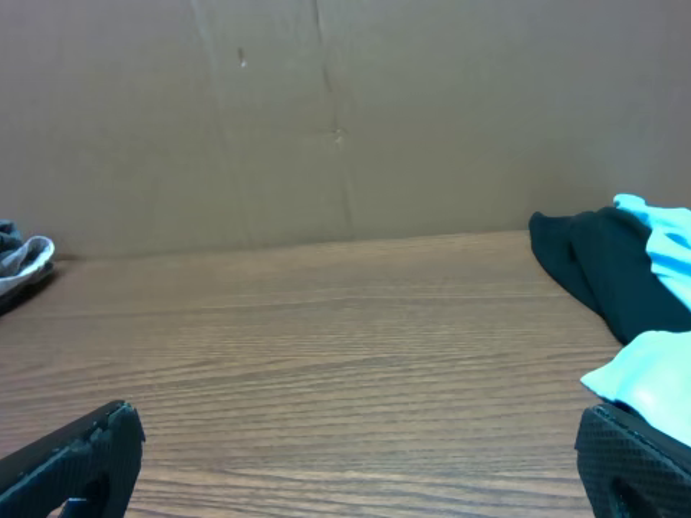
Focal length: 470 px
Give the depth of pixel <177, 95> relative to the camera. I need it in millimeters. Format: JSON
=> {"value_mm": 599}
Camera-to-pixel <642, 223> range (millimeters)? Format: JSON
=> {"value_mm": 464}
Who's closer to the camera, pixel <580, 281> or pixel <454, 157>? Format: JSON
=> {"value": "pixel <580, 281>"}
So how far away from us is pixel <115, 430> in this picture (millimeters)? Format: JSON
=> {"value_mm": 87}
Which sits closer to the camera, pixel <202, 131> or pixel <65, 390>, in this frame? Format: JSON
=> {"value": "pixel <65, 390>"}
